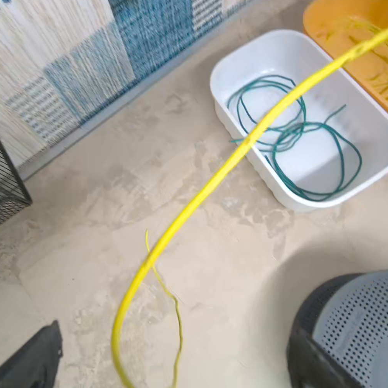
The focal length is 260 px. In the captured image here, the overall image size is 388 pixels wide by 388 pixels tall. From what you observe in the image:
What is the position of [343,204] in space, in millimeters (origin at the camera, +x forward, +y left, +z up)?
(382, -206, -13)

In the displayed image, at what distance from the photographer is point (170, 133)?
430 mm

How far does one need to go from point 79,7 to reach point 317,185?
399 millimetres

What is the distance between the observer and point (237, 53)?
1.281ft

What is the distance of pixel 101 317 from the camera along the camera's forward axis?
347 mm

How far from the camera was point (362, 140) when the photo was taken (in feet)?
1.27

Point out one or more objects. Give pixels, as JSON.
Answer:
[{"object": "dark green cable", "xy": [292, 130]}]

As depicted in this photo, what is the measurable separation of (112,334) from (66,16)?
1.316 ft

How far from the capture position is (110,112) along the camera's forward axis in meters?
0.46

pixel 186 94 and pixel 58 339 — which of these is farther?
pixel 186 94

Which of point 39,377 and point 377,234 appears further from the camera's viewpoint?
point 377,234

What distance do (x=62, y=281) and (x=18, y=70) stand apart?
0.28 m

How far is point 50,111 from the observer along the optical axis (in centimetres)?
41.1

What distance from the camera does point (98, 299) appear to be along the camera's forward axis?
0.35m

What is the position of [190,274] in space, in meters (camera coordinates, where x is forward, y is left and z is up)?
(0.360, 0.008, -0.103)

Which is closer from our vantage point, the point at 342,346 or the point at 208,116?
the point at 342,346

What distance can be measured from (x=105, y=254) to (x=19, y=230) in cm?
15.0

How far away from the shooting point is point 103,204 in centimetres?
39.8
